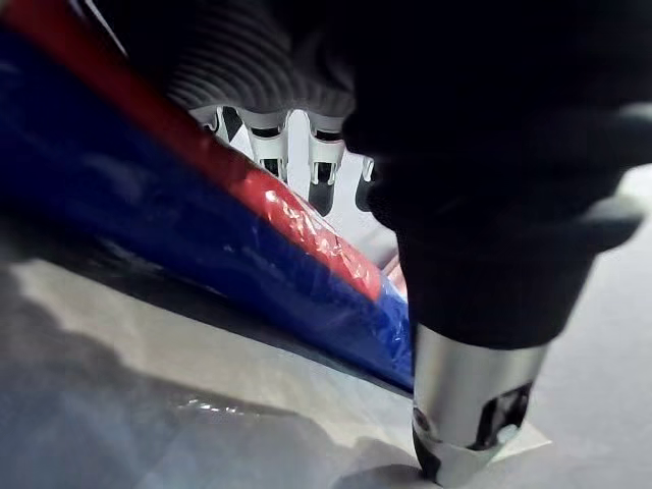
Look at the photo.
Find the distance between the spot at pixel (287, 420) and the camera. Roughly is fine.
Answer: 3in
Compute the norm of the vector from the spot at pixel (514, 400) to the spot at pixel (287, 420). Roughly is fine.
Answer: 2in
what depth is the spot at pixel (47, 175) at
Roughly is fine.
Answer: 3in
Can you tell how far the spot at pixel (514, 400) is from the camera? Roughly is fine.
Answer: 3in
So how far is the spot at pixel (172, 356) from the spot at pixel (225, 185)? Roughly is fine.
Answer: 2in
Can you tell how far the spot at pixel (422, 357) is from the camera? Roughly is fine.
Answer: 3in
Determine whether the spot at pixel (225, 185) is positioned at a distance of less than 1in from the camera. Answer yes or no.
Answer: No
